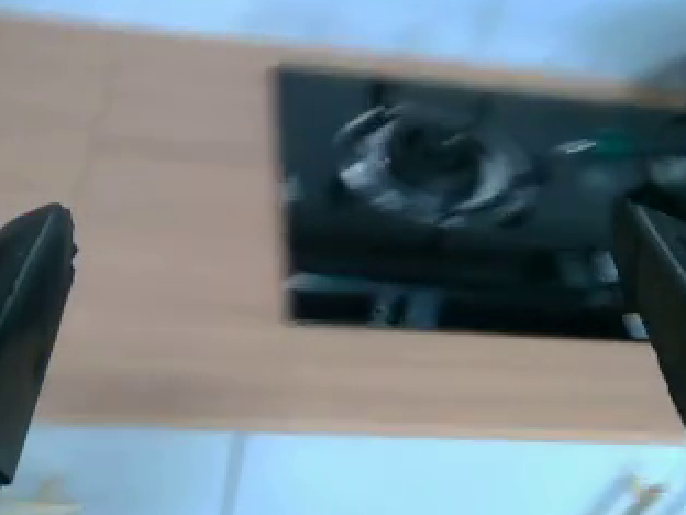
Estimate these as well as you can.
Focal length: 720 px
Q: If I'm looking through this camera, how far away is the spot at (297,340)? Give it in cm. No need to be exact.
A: 59
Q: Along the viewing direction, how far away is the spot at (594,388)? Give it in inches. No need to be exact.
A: 25
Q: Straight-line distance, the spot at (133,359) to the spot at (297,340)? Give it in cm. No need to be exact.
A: 13
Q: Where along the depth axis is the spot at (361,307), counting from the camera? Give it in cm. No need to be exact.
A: 63
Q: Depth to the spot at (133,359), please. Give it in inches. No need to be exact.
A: 21
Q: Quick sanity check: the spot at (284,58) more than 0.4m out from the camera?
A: yes
